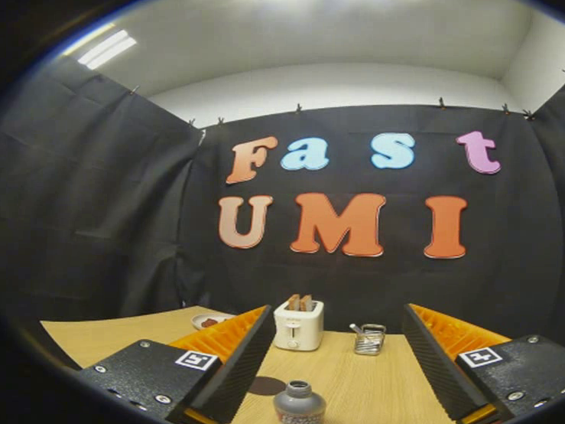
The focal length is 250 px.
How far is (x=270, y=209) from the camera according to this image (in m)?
1.008

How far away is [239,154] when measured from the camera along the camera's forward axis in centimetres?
112.8

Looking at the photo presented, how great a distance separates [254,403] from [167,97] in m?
2.142

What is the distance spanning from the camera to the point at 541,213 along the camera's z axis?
0.571 meters

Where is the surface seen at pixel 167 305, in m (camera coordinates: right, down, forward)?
(-0.531, 0.454, 0.952)

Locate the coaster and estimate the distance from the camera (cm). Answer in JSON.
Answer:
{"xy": [268, 386], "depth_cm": 43.2}

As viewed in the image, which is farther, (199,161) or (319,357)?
(199,161)

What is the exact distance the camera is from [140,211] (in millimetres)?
943

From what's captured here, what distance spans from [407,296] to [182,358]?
85.8 cm

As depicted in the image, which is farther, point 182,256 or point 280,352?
point 182,256

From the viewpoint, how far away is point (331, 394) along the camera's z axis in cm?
40.5

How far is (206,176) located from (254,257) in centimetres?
49.4

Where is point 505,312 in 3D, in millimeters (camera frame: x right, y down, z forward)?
(797, 429, 569)

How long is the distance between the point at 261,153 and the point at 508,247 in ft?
3.606

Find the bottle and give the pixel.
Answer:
[300,407]

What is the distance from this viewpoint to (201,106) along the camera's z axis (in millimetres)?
1477

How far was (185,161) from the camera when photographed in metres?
1.178

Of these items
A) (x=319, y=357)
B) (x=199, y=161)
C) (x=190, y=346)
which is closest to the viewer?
(x=190, y=346)

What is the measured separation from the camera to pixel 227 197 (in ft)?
3.617
